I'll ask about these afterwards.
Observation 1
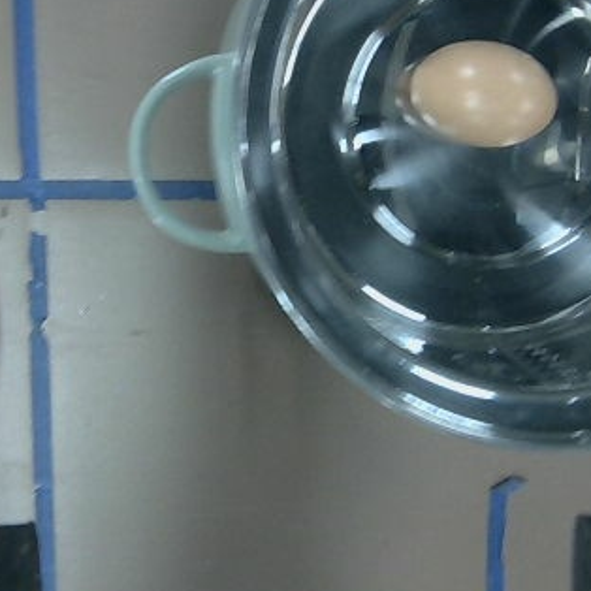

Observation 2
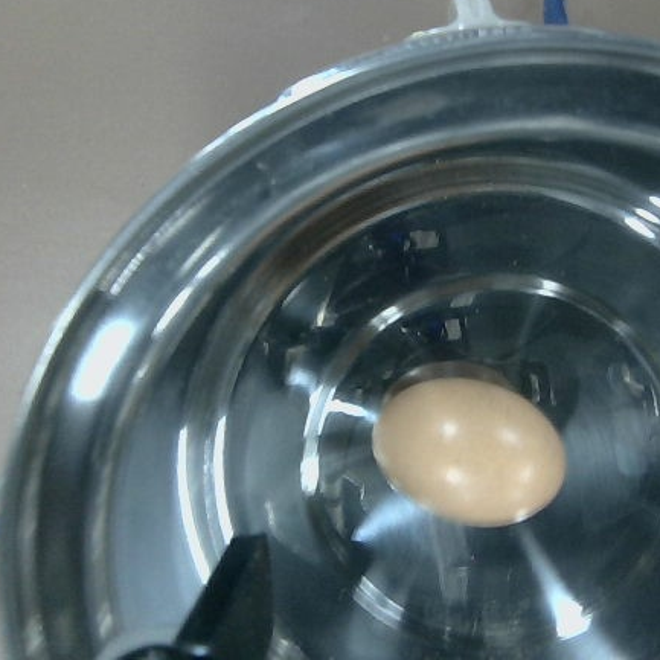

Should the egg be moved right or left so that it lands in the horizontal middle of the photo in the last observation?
left
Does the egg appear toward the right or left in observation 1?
right
